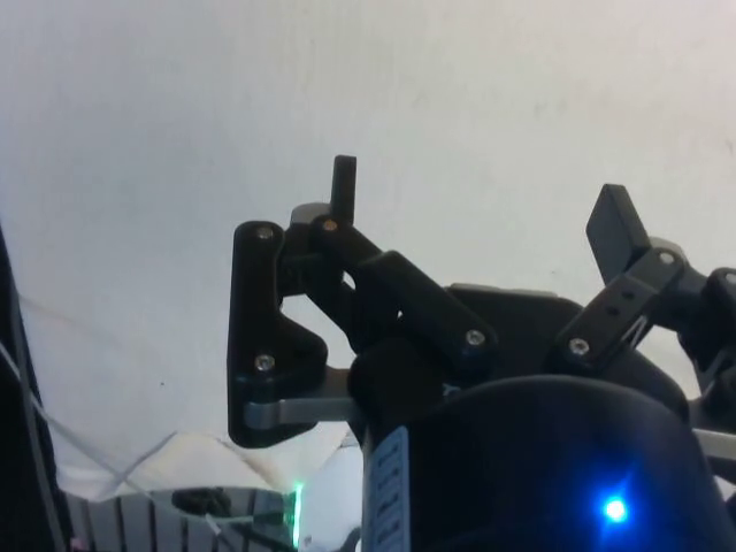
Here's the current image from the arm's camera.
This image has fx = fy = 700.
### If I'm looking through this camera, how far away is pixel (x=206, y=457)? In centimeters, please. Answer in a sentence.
The depth of pixel (x=206, y=457) is 77.0 cm.

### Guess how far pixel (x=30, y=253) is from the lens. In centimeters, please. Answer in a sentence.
Along the camera's viewing axis, pixel (x=30, y=253) is 57.1 cm out.

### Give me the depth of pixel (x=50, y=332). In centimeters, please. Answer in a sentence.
From the viewpoint of this photo, pixel (x=50, y=332) is 63.3 cm away.

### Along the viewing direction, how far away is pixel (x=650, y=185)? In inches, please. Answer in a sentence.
Seen from the camera, pixel (x=650, y=185) lies at a depth of 20.8 in.

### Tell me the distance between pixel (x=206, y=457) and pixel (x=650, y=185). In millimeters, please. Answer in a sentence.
The direct distance between pixel (x=206, y=457) and pixel (x=650, y=185) works out to 528 mm.

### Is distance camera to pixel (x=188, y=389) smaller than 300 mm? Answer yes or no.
No.

